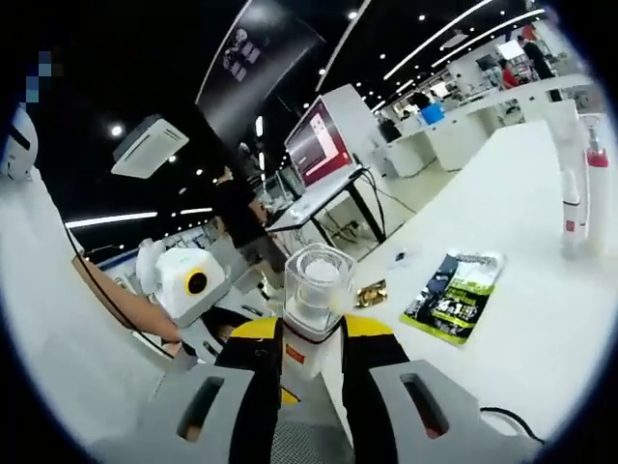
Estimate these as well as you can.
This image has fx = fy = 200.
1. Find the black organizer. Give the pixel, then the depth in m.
This photo doesn't show any black organizer.
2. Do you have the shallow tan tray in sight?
no
